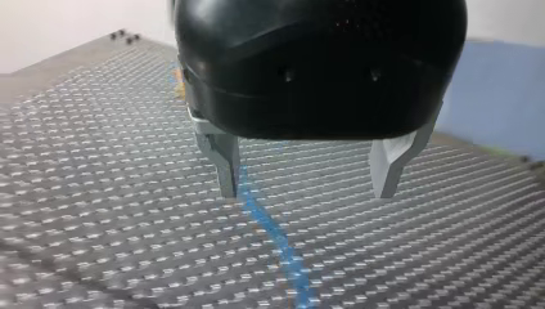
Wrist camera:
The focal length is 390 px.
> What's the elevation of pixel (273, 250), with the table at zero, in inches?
0.0
